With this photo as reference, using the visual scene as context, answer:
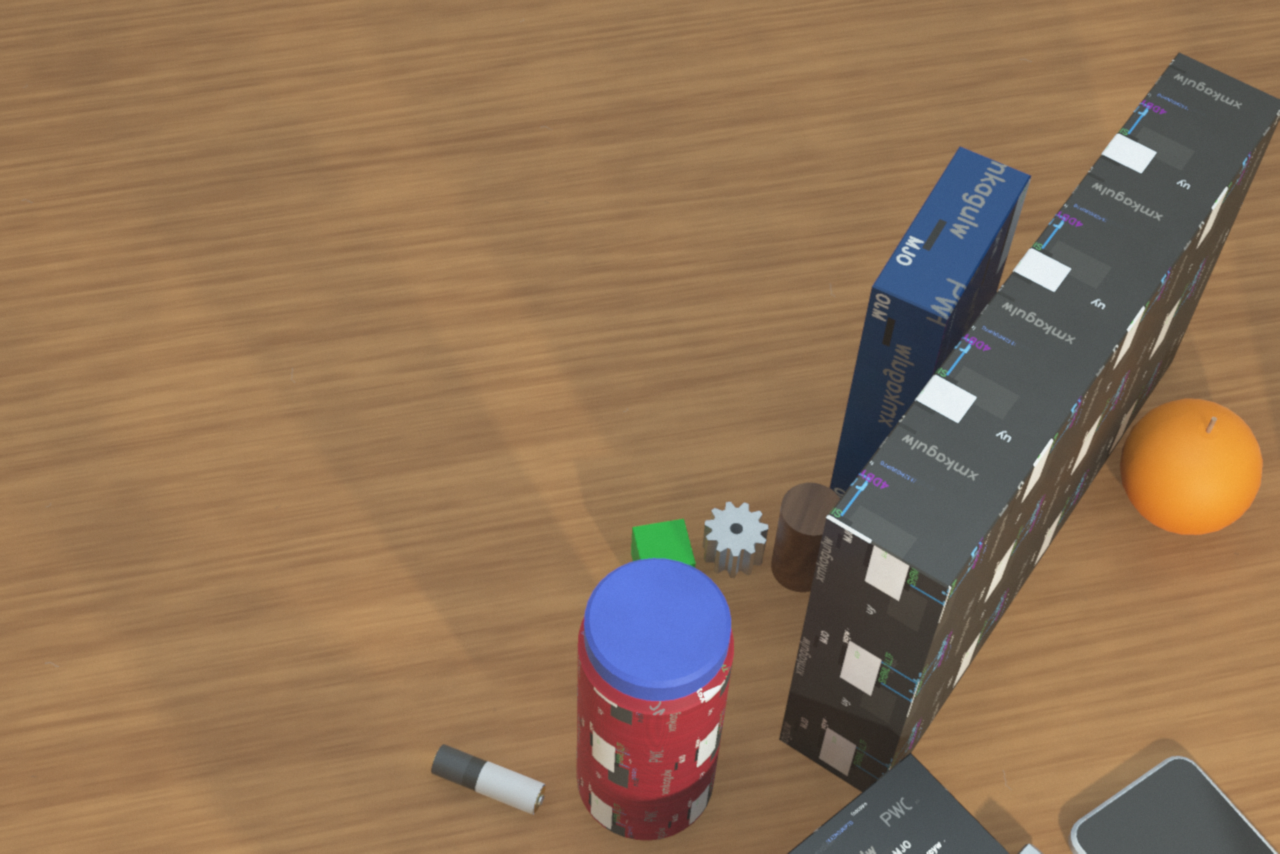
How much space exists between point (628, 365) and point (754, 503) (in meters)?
0.104

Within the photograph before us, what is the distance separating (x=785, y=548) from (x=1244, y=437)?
8.89 inches

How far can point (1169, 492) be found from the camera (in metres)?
0.891

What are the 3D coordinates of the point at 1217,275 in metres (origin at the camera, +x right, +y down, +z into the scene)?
(0.314, -0.082, 1.026)

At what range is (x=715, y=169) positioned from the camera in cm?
105.9

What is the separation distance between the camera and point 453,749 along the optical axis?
2.757 ft

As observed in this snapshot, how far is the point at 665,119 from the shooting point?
1079 millimetres

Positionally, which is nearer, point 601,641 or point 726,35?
point 601,641

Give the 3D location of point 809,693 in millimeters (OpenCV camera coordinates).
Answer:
(73, 115, 810)

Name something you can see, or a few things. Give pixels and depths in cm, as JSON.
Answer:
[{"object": "jar", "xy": [651, 697], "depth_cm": 71.6}, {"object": "box", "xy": [928, 299], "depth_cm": 77.8}]

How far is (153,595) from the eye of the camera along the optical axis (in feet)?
2.933

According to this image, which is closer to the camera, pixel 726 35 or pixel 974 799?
pixel 974 799

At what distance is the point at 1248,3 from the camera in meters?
1.149

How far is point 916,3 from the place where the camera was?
44.88 inches

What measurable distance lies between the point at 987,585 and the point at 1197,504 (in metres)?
0.163

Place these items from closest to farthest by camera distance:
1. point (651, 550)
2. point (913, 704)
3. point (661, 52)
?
point (913, 704), point (651, 550), point (661, 52)

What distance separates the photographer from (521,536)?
0.919m

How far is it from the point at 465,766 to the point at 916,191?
0.426 meters
